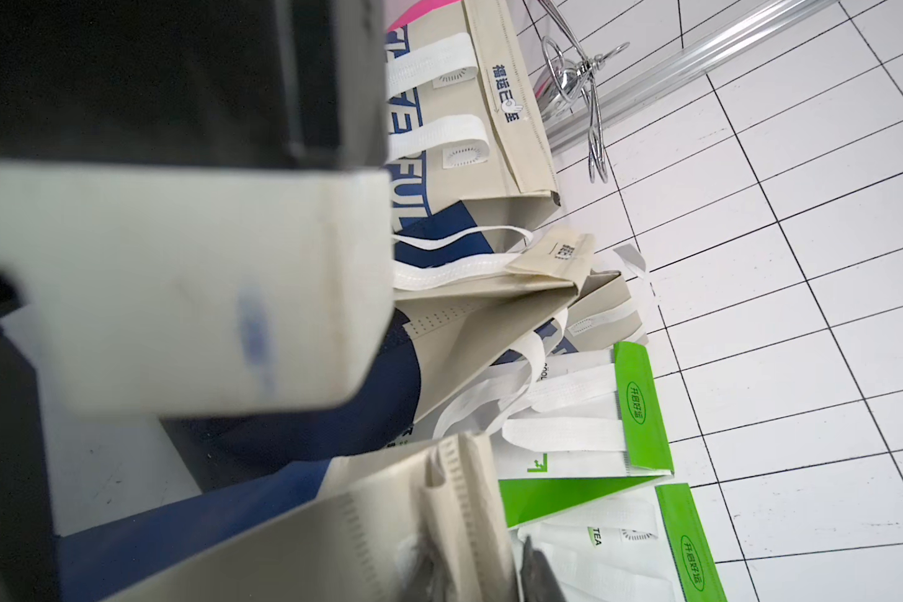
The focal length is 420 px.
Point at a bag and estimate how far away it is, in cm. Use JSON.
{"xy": [470, 150], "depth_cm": 29.4}
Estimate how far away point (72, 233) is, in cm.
4.2
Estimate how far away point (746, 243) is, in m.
0.54
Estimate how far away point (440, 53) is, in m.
0.32
